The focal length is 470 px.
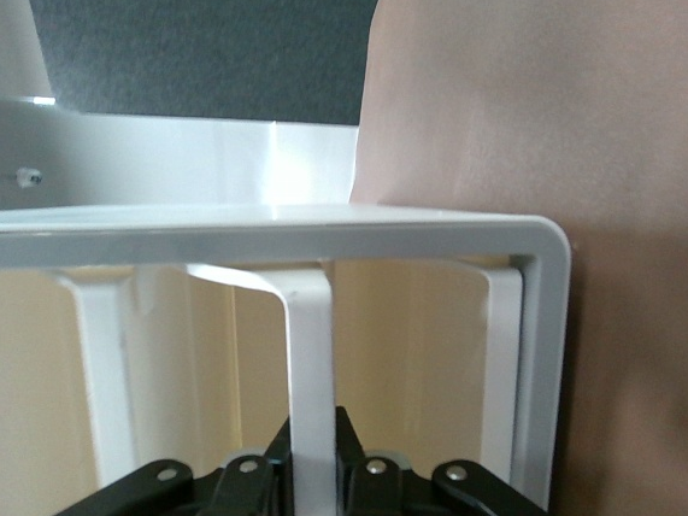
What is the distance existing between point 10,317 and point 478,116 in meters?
0.244

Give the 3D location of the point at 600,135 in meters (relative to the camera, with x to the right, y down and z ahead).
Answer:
(0.086, -0.041, 0.156)

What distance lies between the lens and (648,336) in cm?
13.4

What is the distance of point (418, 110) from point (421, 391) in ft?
0.704

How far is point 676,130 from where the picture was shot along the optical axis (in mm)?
126

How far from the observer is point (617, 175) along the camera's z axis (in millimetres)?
148

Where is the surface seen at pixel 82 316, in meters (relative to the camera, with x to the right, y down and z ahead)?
(-0.081, 0.018, 0.144)

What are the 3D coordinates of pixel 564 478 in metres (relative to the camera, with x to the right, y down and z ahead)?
(0.083, 0.083, 0.171)

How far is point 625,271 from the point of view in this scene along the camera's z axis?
0.143 m

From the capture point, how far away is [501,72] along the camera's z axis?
0.226 metres

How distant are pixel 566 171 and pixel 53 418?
256mm

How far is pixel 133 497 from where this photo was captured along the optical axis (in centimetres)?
10.2

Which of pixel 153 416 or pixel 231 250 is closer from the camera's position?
pixel 231 250

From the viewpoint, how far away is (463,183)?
0.269 meters

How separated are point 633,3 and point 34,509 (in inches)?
12.18

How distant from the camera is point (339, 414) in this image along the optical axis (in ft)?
0.494

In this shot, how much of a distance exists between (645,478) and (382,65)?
1.417 ft

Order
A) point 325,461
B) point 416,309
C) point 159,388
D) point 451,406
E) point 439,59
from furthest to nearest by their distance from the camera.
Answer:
point 439,59 > point 416,309 > point 451,406 > point 159,388 > point 325,461

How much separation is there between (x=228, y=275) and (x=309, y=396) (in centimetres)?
4.5

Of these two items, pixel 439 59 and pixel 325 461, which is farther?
pixel 439 59

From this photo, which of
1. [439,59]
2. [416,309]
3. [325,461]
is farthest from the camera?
[439,59]

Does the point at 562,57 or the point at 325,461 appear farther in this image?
the point at 562,57

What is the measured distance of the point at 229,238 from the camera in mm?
140
